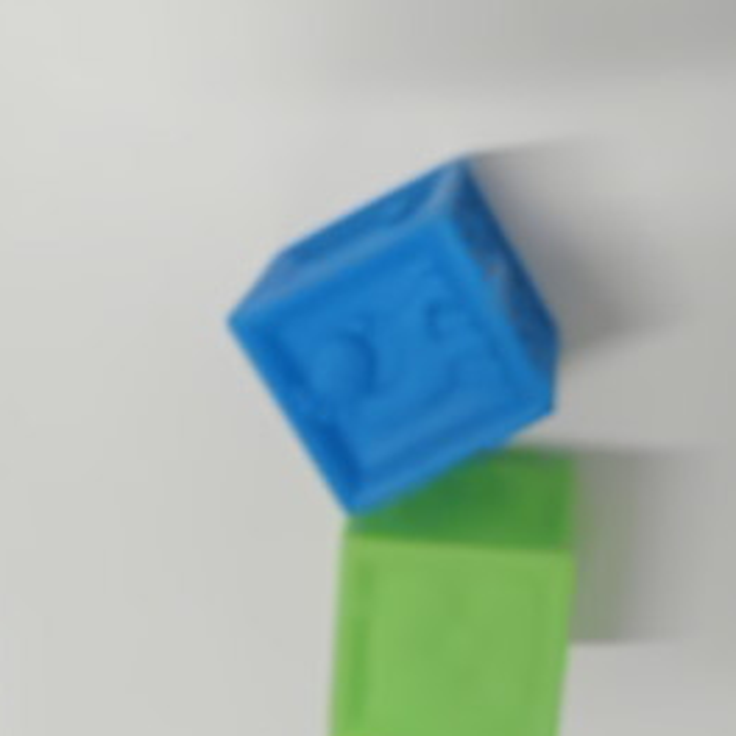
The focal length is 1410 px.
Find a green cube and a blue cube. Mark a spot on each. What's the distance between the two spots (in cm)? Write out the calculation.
Green cube: at (458, 572), depth ≈ 31.7 cm
Blue cube: at (397, 330), depth ≈ 30.6 cm
Gap across the image ≈ 5.6 cm
Depth gap = 31.7 - 30.6 = 1.1 cm
Straight-line distance = √(gap across the image² + depth gap²) = √(5.6² + 1.1²) = 5.7 cm
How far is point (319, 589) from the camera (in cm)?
37.7
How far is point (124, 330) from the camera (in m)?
0.358
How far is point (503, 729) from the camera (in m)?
0.327
